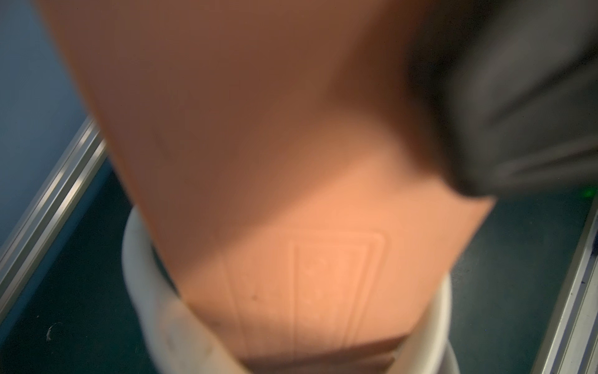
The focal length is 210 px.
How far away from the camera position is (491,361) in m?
0.289

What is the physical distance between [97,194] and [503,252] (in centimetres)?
66.3

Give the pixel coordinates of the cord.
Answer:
(141, 284)

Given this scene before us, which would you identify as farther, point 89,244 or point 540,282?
point 89,244

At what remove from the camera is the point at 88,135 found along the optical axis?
29.0cm

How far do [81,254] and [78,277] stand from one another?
1.38 inches

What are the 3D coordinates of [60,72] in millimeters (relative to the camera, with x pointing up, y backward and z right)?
(155, -276, -311)

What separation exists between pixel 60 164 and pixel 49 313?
24.5 cm

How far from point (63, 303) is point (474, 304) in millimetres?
642

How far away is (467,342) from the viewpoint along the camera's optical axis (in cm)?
29.4

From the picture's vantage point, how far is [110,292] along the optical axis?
340 mm

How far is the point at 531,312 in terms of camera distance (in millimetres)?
294

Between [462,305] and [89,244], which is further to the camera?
[89,244]

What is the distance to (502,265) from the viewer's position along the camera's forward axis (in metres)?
0.305

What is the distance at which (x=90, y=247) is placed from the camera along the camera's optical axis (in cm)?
35.3

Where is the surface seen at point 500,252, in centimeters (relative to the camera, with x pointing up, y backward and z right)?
(-7.7, -30.8, 30.2)

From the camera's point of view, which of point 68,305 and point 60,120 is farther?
point 68,305

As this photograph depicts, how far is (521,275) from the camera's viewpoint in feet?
0.988
